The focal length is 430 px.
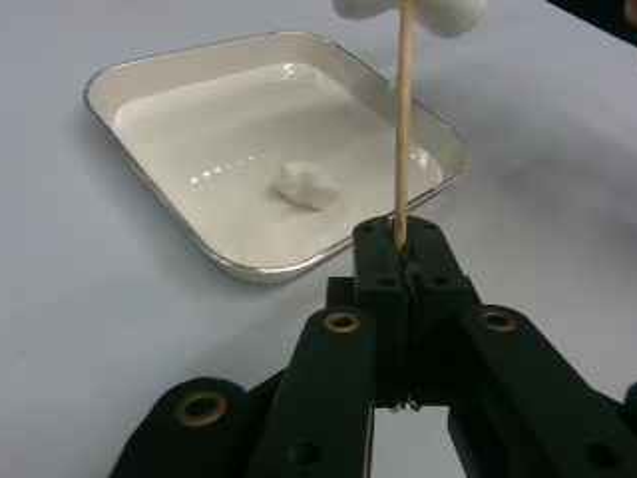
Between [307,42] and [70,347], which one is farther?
[307,42]

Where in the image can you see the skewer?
[403,120]

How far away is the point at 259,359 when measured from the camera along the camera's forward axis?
0.512 feet

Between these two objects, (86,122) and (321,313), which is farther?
(86,122)

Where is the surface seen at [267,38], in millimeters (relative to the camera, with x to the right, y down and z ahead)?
(-30, -122, 267)

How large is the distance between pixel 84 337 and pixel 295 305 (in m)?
0.07

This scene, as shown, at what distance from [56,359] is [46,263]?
0.04 metres

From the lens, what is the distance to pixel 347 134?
9.60 inches

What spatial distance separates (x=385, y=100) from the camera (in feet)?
0.83

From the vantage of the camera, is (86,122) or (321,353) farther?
(86,122)

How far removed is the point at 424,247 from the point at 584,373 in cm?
12.9

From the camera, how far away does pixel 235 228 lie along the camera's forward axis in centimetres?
19.1

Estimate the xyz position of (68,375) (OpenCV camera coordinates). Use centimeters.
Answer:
(-8.0, 4.4, 14.5)

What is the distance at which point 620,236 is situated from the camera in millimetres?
225

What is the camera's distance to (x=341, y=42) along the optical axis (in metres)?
0.32

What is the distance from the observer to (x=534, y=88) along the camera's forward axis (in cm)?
31.6

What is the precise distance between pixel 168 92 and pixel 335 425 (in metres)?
0.23

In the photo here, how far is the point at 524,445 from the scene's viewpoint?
0.163 ft
